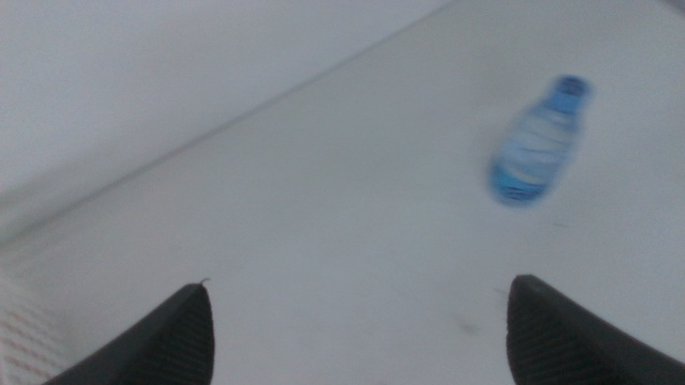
> Compared with point (478, 41), is point (46, 228) closer to the camera? Answer yes or no.
yes
> how much behind point (172, 356) is point (588, 176)
17.7 inches
> Work out how far point (139, 138) is from the camera's viewpoint.
21.4 inches
